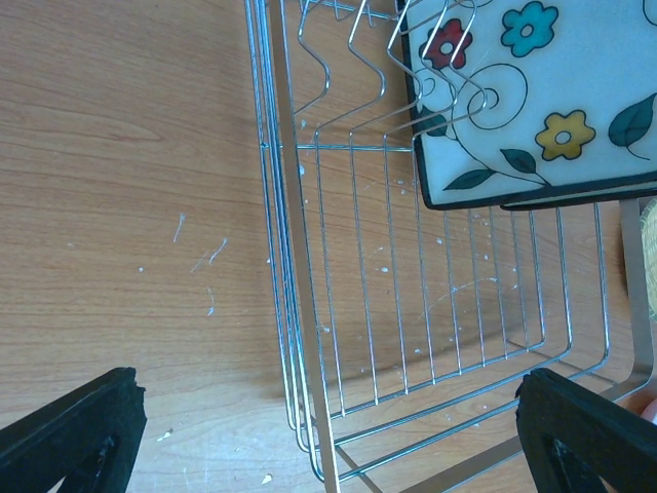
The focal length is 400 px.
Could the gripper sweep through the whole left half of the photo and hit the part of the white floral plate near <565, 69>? No.
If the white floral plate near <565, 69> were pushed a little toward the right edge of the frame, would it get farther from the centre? Yes.
